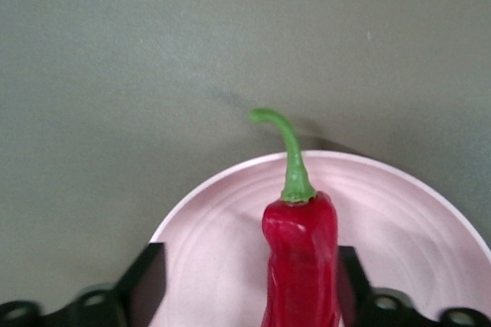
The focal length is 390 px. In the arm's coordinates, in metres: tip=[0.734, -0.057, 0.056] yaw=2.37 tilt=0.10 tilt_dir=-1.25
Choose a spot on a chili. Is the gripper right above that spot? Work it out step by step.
Chili: pixel (299, 275)
Going straight down, the gripper lands at: (264, 238)
Error right in the picture ≈ 0.020 m
Error up in the picture ≈ -0.005 m
Picture right, in the arm's axes = (cos(yaw), sin(yaw)) = (cos(2.37), sin(2.37)) = (-0.717, 0.697)
Picture up, in the arm's axes = (-sin(yaw), cos(yaw)) = (-0.697, -0.717)
Move = error right × picture right + error up × picture up = 0.020 × (-0.717, 0.697) + (-0.005) × (-0.697, -0.717) = (-0.011, 0.018) m
Goal = tip + move = (0.734, -0.057) + (-0.011, 0.018) = (0.723, -0.039) m
Distance to move = √((-0.011)² + 0.018²) = 0.021 m
Lined up (within 0.02 m)? 0.021 ≥ 0.02, so no
